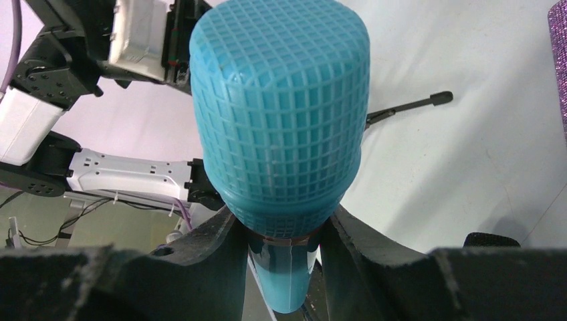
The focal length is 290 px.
camera range to the spot at <422, 101> ... 35.7 cm
d(the spot at <89, 174>, the spot at <376, 142>) ... 46.3 cm
closer to camera (the spot at <229, 292> vs the spot at <65, 231>) ... the spot at <229, 292>
the spot at <89, 174>-the spot at <235, 138> closer to camera ... the spot at <235, 138>
